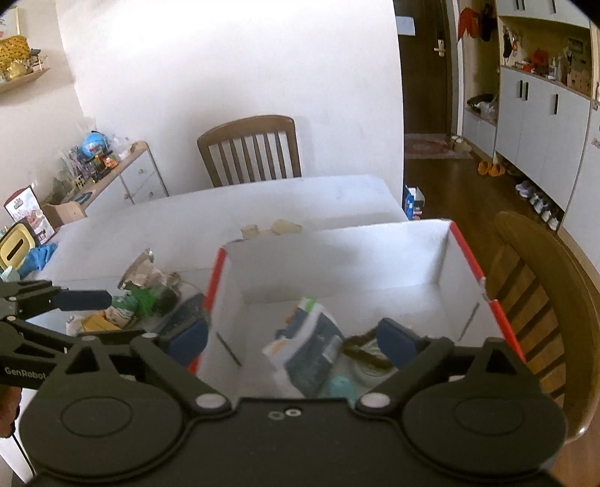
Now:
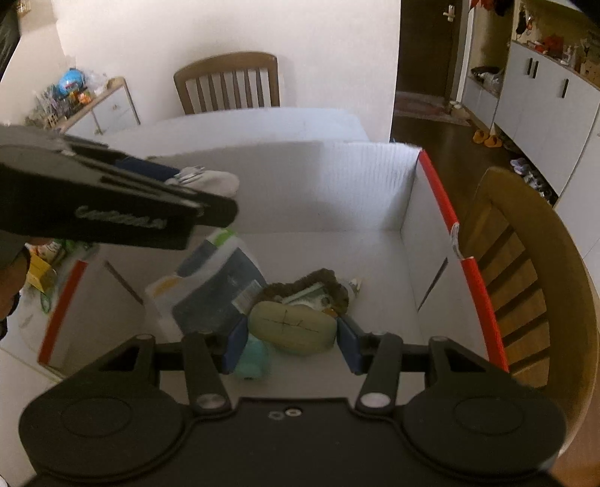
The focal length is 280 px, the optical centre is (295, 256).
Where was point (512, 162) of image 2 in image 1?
[517, 187]
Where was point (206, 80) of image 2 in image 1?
[228, 144]
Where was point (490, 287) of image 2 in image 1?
[512, 312]
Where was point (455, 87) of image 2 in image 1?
[454, 122]
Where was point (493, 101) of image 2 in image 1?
[491, 130]
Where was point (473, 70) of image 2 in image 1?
[469, 102]
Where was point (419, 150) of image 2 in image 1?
[450, 221]
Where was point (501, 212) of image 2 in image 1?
[513, 249]
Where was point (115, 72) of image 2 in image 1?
[137, 135]
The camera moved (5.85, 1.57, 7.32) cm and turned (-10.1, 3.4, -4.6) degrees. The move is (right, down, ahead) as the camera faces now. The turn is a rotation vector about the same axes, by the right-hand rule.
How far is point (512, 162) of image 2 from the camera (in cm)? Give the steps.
In image 1: (517, 187)
Lens distortion: too large to triangulate
Depth ≈ 158.9 cm
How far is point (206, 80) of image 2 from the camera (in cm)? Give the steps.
In image 1: (228, 144)
Lens distortion: too large to triangulate
Depth ≈ 100.5 cm
